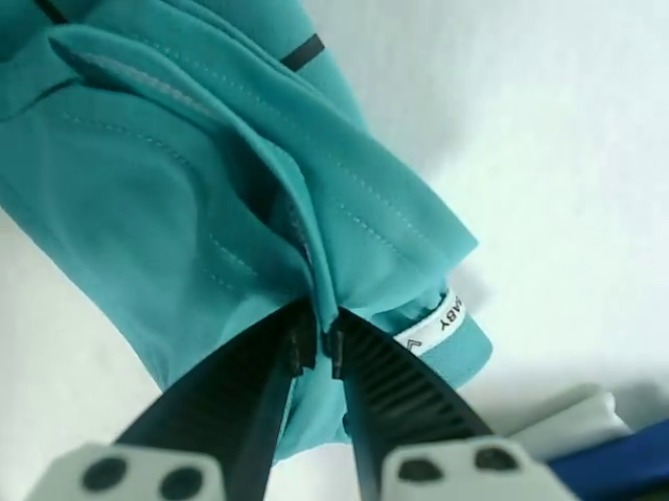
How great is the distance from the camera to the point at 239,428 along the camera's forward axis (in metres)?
0.085

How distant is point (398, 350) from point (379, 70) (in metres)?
0.079

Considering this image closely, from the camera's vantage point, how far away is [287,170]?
12.2 cm

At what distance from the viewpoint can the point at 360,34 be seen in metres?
0.131

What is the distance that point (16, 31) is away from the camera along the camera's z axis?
0.122m

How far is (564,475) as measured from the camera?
0.171 m

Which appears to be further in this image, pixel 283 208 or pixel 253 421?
pixel 283 208

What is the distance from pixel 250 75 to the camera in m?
0.119

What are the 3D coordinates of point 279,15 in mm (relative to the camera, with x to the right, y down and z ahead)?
(-17, -59, 119)

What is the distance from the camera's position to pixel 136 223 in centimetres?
13.2

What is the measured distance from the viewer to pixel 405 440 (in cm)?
8.2

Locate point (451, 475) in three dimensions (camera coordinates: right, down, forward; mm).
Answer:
(16, 34, 71)

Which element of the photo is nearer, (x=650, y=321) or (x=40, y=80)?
(x=40, y=80)

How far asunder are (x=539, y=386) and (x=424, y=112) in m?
0.114

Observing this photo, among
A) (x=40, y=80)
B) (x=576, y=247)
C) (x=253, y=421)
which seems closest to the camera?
(x=253, y=421)

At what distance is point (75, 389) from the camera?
187 mm

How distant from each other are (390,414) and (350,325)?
0.037m

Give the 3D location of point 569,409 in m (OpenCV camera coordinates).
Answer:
(0.086, 0.061, 0.181)

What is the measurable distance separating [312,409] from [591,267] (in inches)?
4.09

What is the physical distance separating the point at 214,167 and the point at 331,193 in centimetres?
3.2

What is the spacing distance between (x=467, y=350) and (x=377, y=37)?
99mm

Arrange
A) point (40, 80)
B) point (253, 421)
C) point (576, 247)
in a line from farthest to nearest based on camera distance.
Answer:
point (576, 247) > point (40, 80) > point (253, 421)

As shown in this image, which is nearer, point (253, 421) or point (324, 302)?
point (253, 421)
